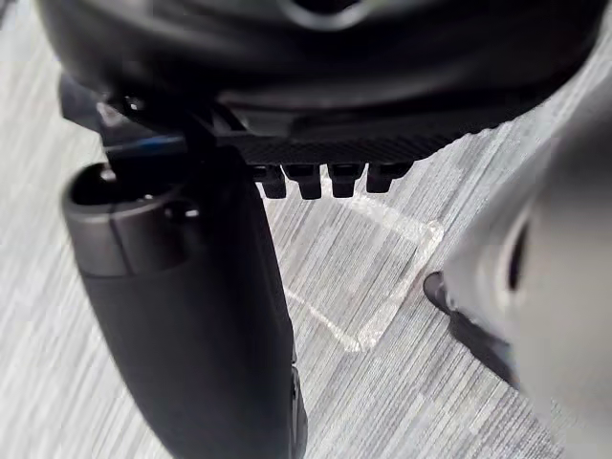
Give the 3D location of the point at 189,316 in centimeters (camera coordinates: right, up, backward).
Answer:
(-2.0, -1.3, -4.6)

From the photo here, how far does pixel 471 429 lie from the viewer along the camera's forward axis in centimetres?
50.2

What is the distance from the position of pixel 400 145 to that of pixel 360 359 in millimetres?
591

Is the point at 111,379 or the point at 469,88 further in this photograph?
the point at 111,379

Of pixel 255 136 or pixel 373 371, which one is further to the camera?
pixel 373 371

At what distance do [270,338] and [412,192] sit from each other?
0.570m

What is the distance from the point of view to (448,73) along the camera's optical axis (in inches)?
1.90

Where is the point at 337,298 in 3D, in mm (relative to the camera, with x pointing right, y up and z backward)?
(55, -137, -619)

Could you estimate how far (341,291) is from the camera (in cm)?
61.7

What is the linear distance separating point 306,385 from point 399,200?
1.455 feet

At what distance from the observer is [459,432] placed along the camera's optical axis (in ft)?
1.669

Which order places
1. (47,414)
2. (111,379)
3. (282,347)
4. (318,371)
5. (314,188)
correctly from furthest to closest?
(47,414) → (111,379) → (318,371) → (314,188) → (282,347)

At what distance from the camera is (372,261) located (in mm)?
597

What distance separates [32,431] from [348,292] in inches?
58.87

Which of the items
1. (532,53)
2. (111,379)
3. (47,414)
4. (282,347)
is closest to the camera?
(532,53)

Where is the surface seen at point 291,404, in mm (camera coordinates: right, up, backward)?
(-6, -49, -83)

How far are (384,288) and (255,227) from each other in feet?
1.810

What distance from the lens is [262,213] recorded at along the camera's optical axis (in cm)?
7.3

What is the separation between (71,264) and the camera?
1173 millimetres

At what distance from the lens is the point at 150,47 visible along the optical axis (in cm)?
4.1

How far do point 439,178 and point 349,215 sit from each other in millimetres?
193

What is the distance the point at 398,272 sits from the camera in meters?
0.573
